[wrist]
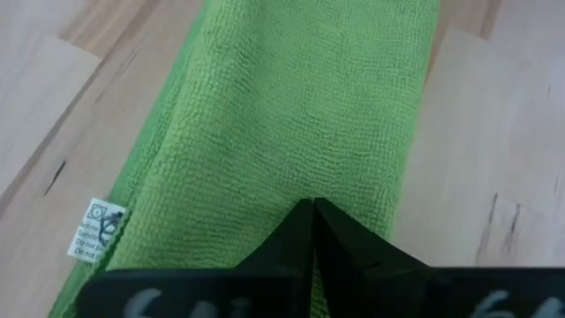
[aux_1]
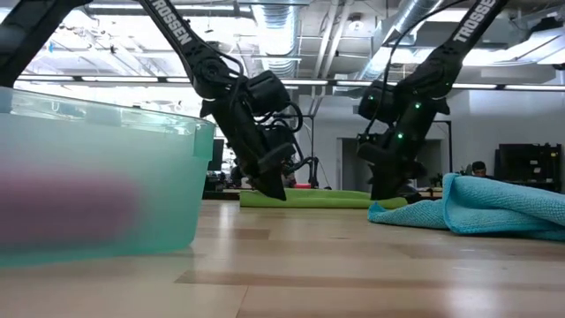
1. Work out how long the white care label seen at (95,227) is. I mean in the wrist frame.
2.1 cm.
